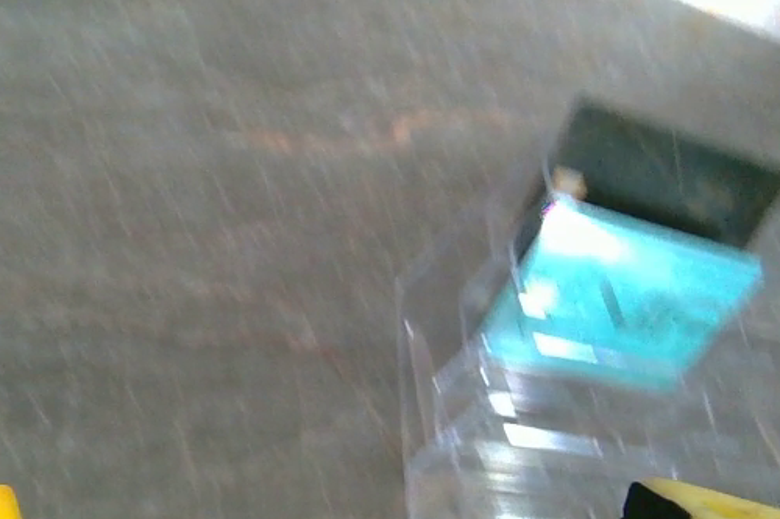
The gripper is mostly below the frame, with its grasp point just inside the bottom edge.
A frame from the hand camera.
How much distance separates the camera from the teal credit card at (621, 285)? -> 20.0 cm
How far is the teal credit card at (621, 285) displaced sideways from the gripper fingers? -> 10.0 cm right
